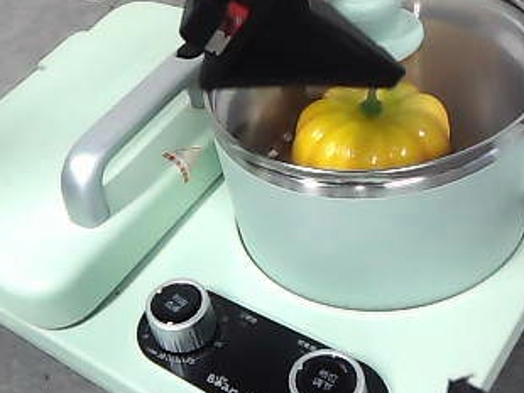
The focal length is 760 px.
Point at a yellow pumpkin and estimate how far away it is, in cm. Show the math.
Location: (357, 129)
Edge pixels: (296, 132), (449, 120)
Size in the image = sqrt((449 - 296)^2 + (132 - 120)^2) = 153 px
Physical size ≈ 7.7 cm
Depth = focal length * physical size / size in the image = 760 * 7.7 / 153 = 38.2 cm
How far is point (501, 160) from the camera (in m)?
0.319
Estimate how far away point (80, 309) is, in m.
0.407
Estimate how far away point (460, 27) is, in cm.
38.0
